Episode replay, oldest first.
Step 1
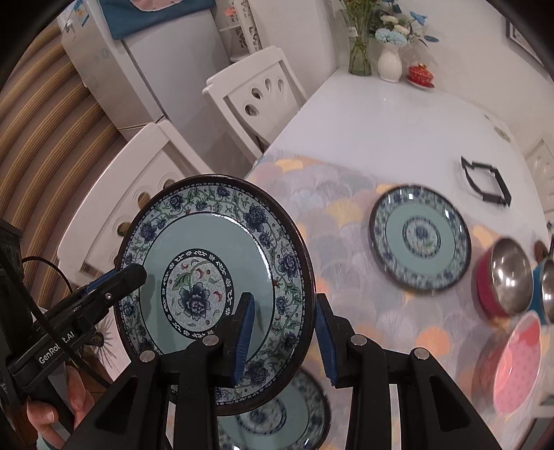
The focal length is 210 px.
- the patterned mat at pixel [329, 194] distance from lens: 32.8 cm.
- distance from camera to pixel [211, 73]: 71.7 cm.
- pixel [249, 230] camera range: 14.0 cm.
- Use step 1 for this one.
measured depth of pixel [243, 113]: 46.0 cm.
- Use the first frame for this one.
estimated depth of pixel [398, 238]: 27.0 cm.
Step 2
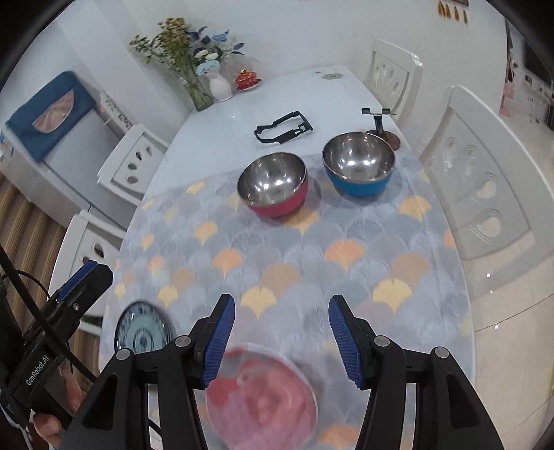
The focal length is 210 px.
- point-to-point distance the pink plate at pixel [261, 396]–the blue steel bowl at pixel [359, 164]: 38.4 cm.
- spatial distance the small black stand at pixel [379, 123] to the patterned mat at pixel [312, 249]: 31.1 cm.
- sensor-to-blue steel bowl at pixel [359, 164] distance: 32.7 cm.
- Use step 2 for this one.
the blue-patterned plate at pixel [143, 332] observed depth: 32.3 cm.
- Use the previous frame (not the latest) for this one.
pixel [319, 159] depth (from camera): 37.9 cm.
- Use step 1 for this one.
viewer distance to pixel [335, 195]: 32.4 cm.
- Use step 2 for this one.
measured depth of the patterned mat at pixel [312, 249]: 31.5 cm.
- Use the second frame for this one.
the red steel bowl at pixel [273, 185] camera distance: 37.0 cm.
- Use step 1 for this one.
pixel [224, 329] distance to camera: 9.1 cm.
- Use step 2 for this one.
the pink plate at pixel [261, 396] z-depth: 22.4 cm.
